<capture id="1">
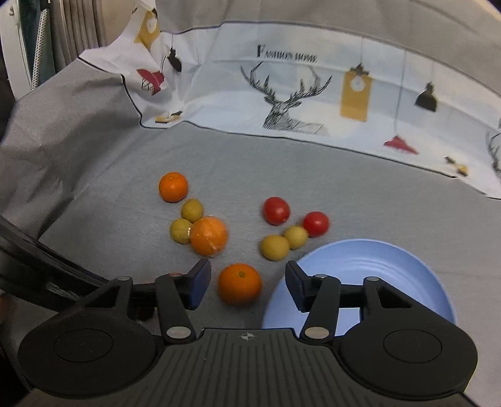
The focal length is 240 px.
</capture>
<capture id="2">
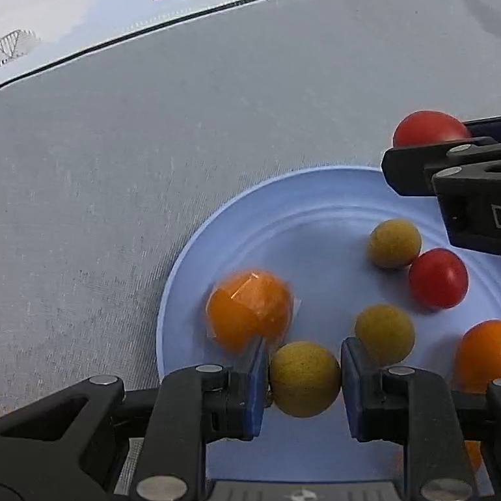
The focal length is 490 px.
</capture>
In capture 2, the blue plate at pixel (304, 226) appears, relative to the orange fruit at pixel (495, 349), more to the left.
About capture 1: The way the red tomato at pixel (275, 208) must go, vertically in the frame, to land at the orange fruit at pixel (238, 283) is down.
